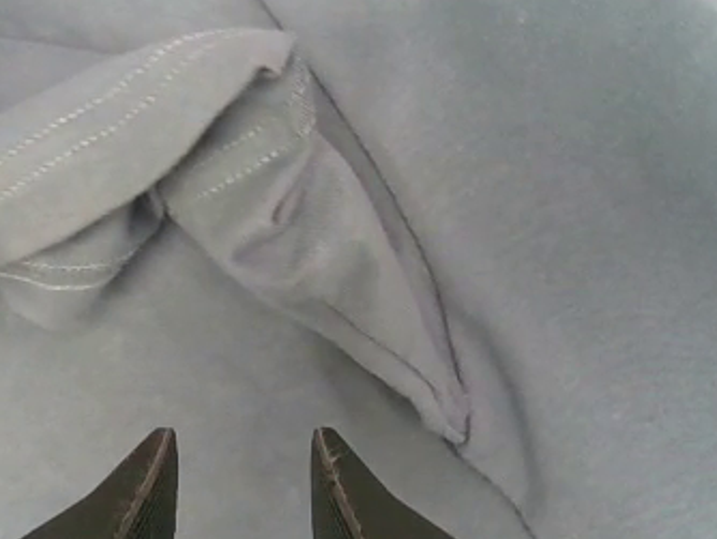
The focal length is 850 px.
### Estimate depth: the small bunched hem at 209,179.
Approximately 173 mm

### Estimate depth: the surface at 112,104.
Approximately 161 mm

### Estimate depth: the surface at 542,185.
Approximately 184 mm

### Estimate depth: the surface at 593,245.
Approximately 182 mm

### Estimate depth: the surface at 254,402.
Approximately 204 mm

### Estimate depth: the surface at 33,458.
Approximately 223 mm

